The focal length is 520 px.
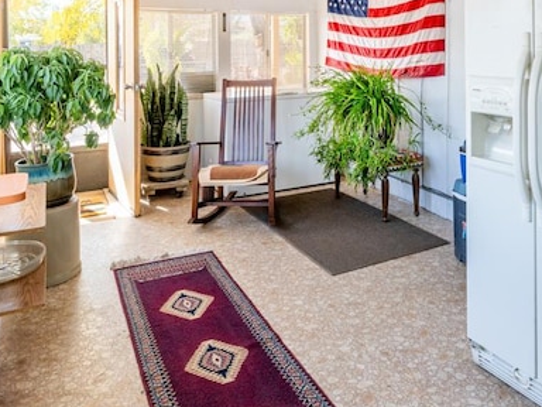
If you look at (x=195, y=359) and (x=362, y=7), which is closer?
(x=195, y=359)

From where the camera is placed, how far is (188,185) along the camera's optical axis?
5329mm

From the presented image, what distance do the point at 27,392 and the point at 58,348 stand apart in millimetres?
343

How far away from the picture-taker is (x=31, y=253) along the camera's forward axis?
2790mm

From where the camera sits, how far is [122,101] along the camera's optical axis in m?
4.78

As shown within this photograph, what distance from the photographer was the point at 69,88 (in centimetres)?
301

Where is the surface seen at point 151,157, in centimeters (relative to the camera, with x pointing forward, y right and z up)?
(503, -116, 45)

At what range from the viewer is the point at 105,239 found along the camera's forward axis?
3.99m

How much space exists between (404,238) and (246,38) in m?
3.06

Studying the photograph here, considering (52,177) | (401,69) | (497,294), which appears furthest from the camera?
(401,69)

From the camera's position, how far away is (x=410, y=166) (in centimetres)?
435

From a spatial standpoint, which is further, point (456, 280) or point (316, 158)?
point (316, 158)

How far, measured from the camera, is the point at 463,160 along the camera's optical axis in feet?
11.8

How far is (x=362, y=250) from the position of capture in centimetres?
370

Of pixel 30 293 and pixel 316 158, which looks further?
pixel 316 158

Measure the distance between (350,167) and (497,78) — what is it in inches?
114

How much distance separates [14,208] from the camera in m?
2.46

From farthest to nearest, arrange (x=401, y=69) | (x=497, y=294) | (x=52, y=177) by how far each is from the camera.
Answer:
1. (x=401, y=69)
2. (x=52, y=177)
3. (x=497, y=294)

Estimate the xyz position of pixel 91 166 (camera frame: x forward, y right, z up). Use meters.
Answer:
(5.46, -1.90, 0.40)

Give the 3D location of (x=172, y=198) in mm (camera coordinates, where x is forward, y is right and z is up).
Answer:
(5172, -977, 51)

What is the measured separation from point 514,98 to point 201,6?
170 inches

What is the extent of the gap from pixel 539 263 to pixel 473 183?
420 mm

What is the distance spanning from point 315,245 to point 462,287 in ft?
3.63
